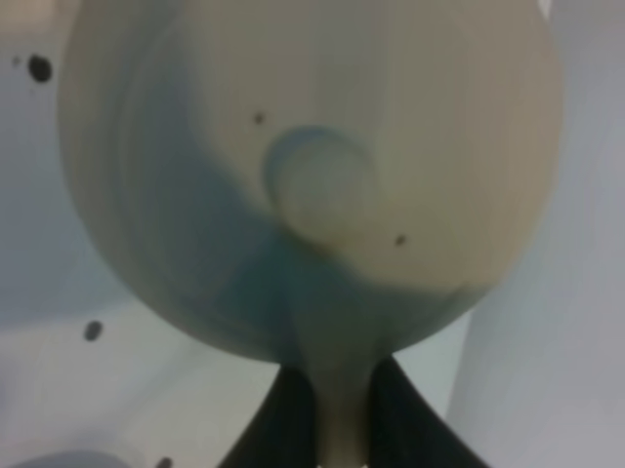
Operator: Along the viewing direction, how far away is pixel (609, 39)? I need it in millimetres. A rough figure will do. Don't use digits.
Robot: three hundred ninety-six millimetres
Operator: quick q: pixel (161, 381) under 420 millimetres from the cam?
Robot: yep
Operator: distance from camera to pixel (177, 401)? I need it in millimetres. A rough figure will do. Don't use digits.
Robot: two hundred thirty-five millimetres
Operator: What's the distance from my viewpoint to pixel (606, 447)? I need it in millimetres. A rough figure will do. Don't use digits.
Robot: four hundred three millimetres
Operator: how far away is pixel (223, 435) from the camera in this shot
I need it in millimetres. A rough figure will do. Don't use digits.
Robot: two hundred sixty-eight millimetres
